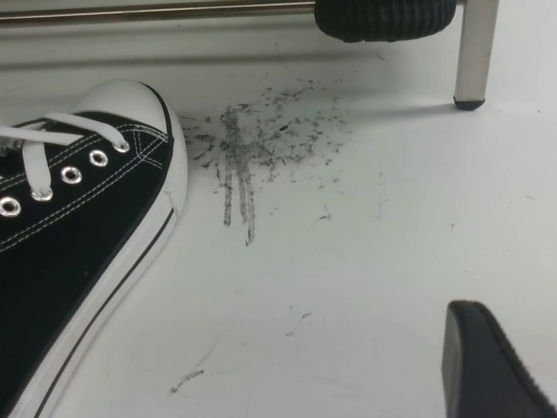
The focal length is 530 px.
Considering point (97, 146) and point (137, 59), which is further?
point (137, 59)

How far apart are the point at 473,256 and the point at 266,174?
6.39 inches

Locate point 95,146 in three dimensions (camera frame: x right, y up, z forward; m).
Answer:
(-0.107, 0.037, 0.319)

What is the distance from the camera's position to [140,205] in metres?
0.331

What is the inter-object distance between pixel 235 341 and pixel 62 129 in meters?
0.160

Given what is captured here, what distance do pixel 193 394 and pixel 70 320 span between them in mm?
78

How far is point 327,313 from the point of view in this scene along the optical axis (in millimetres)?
295

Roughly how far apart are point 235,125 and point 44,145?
0.172m

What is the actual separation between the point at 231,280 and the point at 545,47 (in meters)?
0.339

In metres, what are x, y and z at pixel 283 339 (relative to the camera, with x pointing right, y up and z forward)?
(0.003, -0.072, 0.289)

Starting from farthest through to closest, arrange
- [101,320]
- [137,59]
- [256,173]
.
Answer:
1. [137,59]
2. [256,173]
3. [101,320]

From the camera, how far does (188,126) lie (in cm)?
45.8

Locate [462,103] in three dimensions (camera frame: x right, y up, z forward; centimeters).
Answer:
(14.0, 8.1, 39.4)

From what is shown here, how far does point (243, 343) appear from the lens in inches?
11.51

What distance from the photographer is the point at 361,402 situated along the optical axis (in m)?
0.254

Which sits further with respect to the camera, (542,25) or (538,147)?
(542,25)

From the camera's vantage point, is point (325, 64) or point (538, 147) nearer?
point (538, 147)

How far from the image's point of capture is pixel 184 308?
320 mm

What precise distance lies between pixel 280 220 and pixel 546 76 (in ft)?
0.816

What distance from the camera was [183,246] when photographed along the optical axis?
0.357 m

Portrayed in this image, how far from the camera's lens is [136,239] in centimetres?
32.8

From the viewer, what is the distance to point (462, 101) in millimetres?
391

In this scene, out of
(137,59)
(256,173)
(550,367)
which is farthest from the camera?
(137,59)
